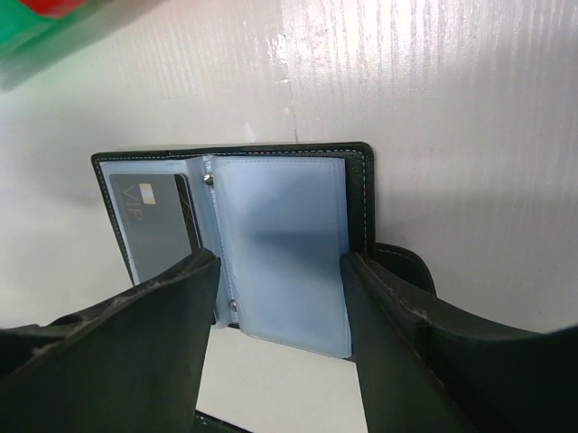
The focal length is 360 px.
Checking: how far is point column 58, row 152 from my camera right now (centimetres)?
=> 22.7
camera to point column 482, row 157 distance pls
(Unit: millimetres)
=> 118
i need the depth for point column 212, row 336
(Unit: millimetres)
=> 219
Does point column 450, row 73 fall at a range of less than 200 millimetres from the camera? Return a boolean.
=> true
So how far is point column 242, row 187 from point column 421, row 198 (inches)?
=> 3.0
